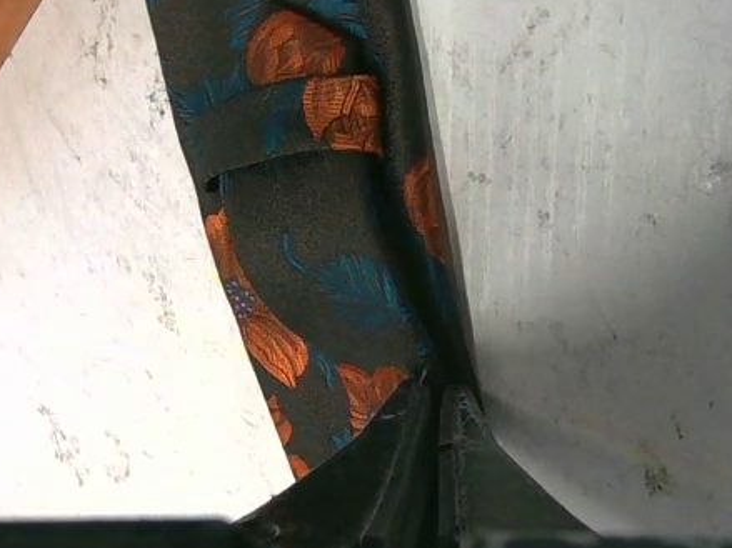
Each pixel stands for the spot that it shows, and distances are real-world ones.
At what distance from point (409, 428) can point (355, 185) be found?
0.05 meters

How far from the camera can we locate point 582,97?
11.5cm

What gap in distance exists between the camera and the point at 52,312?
0.931 feet

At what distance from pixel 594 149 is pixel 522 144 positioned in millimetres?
14

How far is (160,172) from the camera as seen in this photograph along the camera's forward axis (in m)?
0.21

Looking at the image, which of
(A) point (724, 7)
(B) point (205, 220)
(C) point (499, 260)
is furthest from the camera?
(B) point (205, 220)

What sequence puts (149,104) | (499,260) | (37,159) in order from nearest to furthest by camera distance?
(499,260)
(149,104)
(37,159)

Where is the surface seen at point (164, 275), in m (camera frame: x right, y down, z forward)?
(-0.058, 0.001, 0.221)

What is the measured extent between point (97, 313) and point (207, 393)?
6.1 centimetres

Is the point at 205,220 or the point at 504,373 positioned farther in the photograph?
the point at 205,220

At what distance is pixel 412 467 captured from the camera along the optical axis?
99mm

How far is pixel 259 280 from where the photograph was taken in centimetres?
16.9

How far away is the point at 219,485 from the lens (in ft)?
0.77

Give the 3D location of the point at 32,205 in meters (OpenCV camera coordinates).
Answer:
(-0.115, -0.023, 0.271)

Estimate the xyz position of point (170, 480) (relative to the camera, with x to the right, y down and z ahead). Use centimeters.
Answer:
(-6.6, 7.2, 25.6)

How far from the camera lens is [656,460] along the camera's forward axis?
0.12m

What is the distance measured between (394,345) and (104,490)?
0.20 meters

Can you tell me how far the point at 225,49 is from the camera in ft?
0.52

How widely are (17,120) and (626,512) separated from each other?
0.759 feet

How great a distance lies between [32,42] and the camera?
238 millimetres

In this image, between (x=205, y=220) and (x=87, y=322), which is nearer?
(x=205, y=220)

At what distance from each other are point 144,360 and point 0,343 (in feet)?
0.40

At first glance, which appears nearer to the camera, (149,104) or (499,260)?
(499,260)
